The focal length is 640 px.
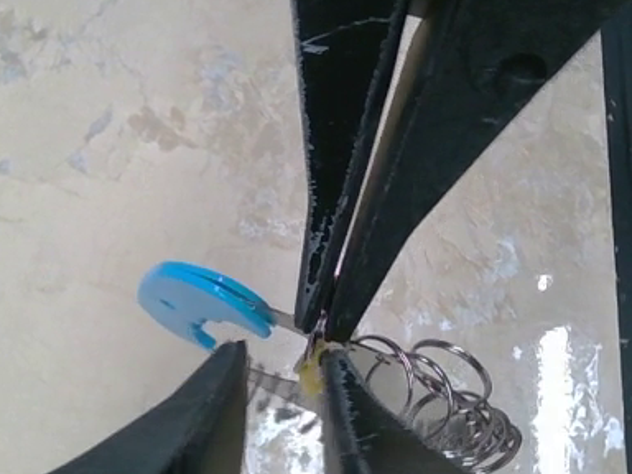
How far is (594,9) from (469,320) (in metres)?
0.41

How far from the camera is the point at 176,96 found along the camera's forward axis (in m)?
0.59

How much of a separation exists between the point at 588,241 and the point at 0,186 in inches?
19.54

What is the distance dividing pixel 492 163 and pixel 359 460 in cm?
47.5

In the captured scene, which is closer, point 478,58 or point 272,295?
point 478,58

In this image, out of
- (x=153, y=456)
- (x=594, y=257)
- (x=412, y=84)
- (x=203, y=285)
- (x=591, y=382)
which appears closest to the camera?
(x=153, y=456)

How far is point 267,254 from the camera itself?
1.678ft

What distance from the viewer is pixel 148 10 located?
0.64m

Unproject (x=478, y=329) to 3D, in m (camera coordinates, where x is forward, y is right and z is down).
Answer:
(0.467, 0.118, 0.068)

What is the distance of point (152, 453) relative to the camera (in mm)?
84

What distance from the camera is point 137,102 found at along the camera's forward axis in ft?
1.94

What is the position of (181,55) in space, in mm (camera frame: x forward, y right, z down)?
(613, -127, -172)

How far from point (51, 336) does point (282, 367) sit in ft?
0.61

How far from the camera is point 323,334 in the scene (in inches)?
5.90

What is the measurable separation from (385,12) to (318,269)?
0.06 meters

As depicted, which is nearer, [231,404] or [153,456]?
[153,456]

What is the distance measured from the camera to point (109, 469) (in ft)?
0.26

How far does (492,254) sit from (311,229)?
15.33 inches

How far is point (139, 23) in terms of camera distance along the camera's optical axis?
636mm

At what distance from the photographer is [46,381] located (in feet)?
1.59

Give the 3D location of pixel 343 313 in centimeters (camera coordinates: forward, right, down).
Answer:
(14.1, 0.6, 1.7)

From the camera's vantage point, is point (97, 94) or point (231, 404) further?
point (97, 94)

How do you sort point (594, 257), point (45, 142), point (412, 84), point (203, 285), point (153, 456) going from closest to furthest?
point (153, 456) → point (412, 84) → point (203, 285) → point (594, 257) → point (45, 142)
